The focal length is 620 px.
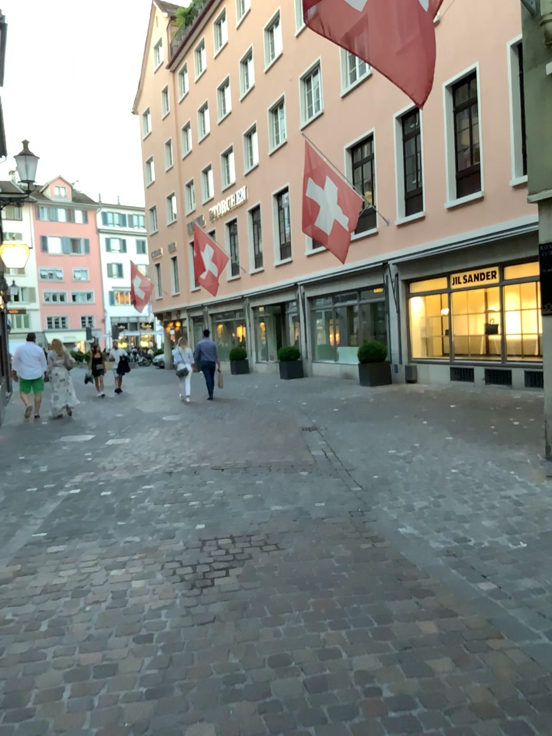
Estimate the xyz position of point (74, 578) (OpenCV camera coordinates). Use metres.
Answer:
(-1.14, 1.24, 3.52)

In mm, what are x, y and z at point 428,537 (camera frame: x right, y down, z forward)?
(981, 1135, 3945)

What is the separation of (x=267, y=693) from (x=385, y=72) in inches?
170

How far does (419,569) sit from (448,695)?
4.04ft

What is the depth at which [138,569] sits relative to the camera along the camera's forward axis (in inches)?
141

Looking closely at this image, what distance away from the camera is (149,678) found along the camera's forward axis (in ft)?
7.94

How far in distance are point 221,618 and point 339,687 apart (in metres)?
0.79

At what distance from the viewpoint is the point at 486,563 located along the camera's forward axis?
11.4 feet

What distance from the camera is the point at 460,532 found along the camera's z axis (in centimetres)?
402

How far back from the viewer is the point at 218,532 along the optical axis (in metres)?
4.23

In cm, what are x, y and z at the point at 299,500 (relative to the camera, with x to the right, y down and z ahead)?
(19, 112, 495)

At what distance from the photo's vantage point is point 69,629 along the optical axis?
289 centimetres

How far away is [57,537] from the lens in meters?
4.28

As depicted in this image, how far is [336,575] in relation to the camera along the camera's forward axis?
11.1ft

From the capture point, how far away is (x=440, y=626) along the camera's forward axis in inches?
108
